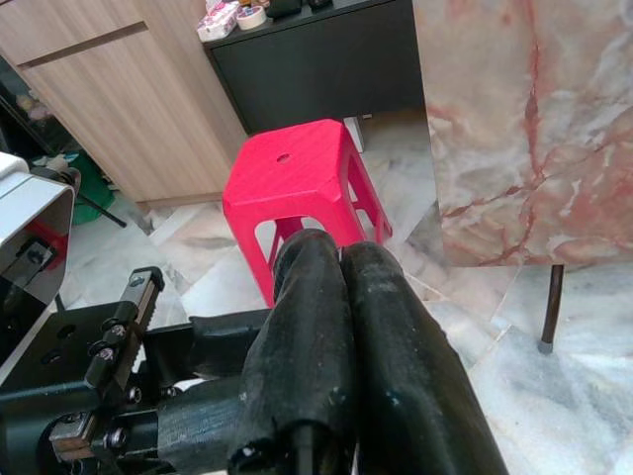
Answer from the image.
Q: So how far away from us is the spot at (91,73) in this picture, in m?
A: 1.212 m
Q: Determine whether the spot at (305,234) is positioned farther from the camera than the spot at (197,63). Yes or no?
A: no
Q: Checking: how far is the spot at (353,294) from the spot at (541,359), in m?
A: 0.939 m
Q: i need the depth for the spot at (541,359)
Answer in m.
A: 0.841 m
